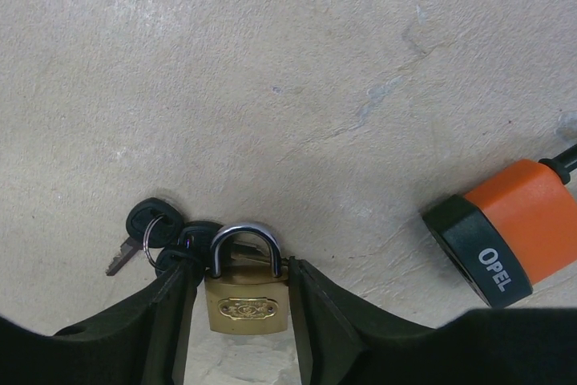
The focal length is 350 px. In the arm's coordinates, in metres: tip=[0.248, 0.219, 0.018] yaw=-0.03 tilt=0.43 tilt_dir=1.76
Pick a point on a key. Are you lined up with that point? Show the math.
Key: pixel (149, 208)
Where the gripper would land: (243, 250)
Error right in the picture ≈ -0.041 m
Error up in the picture ≈ 0.019 m
Picture right, in the arm's axes = (cos(yaw), sin(yaw)) = (cos(-0.03), sin(-0.03)) = (1.000, -0.030)
Picture up, in the arm's axes = (-sin(yaw), cos(yaw)) = (0.030, 1.000)
Move = error right × picture right + error up × picture up = -0.041 × (1.000, -0.030) + 0.019 × (0.030, 1.000) = (-0.040, 0.020) m
Goal = tip + move = (0.248, 0.219) + (-0.040, 0.020) = (0.208, 0.239) m
Length of the move = √((-0.040)² + 0.020²) = 0.045 m
Lined up (within 0.02 m)? 0.045 ≥ 0.02, so no
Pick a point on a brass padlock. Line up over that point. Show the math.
Brass padlock: pixel (246, 292)
Where the gripper would land: (243, 250)
Error right in the picture ≈ 0.001 m
Error up in the picture ≈ -0.016 m
Picture right, in the arm's axes = (cos(yaw), sin(yaw)) = (cos(-0.03), sin(-0.03)) = (1.000, -0.030)
Picture up, in the arm's axes = (-sin(yaw), cos(yaw)) = (0.030, 1.000)
Move = error right × picture right + error up × picture up = 0.001 × (1.000, -0.030) + (-0.016) × (0.030, 1.000) = (0.001, -0.016) m
Goal = tip + move = (0.248, 0.219) + (0.001, -0.016) = (0.249, 0.203) m
Length of the move = √(0.001² + (-0.016)²) = 0.016 m
Already lined up (within 0.02 m)? 0.016 < 0.02, so yes
